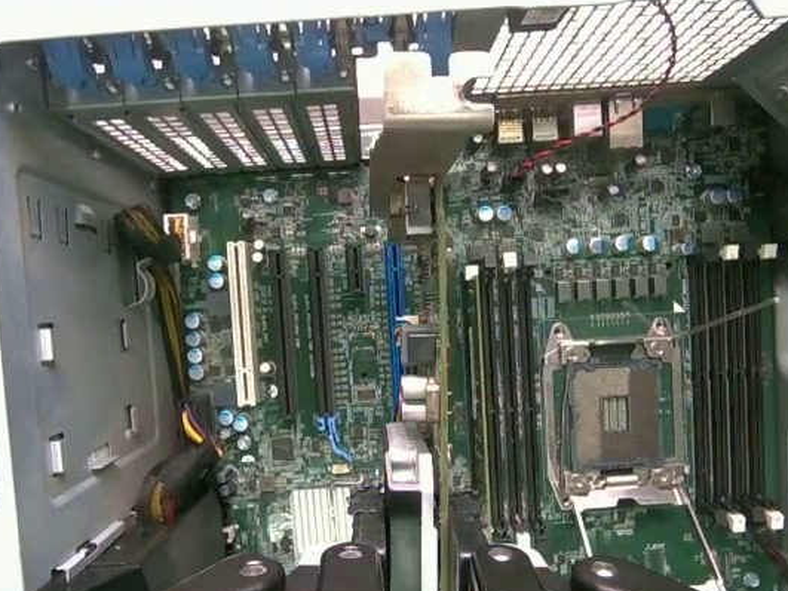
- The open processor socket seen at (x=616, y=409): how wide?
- about 7.6 cm
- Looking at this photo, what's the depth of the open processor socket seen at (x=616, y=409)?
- about 31.8 cm
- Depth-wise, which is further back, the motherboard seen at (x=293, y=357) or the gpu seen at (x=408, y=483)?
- the motherboard
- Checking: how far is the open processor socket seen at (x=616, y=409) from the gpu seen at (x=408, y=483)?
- about 21.7 cm
